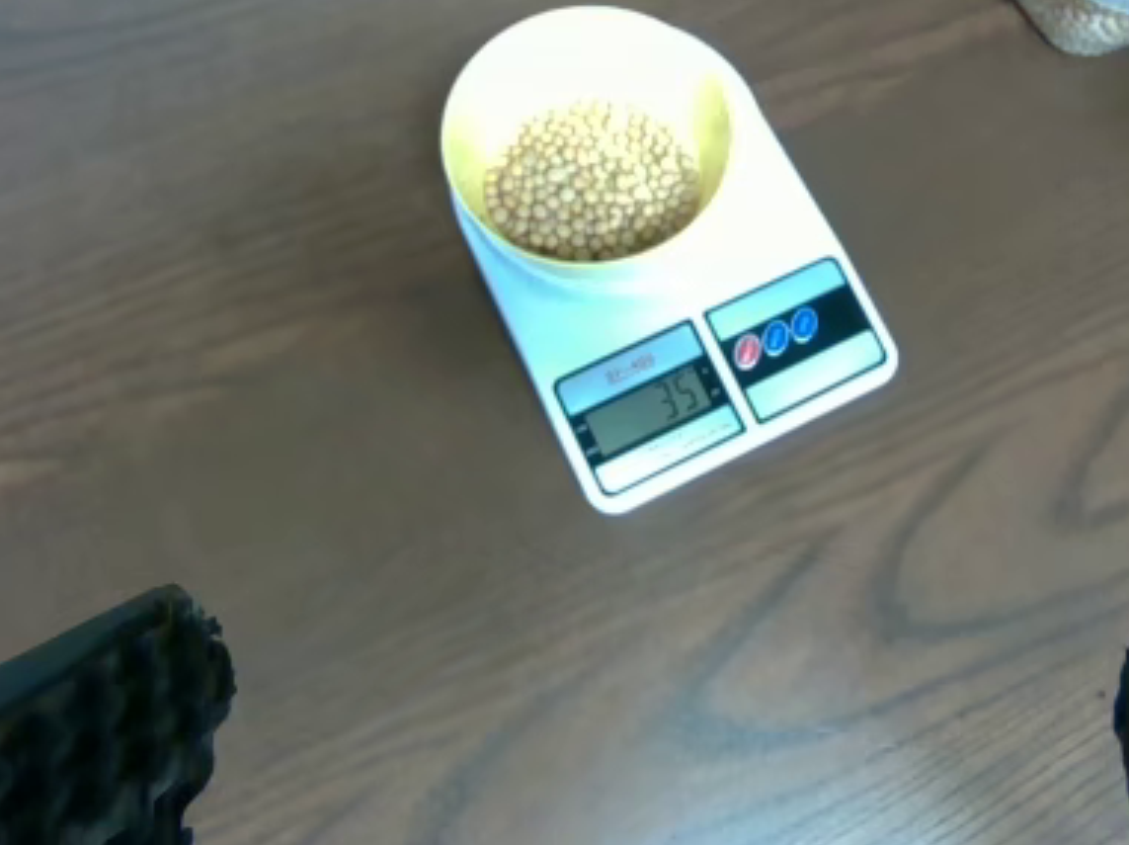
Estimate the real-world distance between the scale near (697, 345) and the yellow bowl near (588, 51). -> I'd say 0.135 meters.
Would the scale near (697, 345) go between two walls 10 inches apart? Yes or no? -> yes
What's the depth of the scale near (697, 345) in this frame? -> Around 0.423 meters.
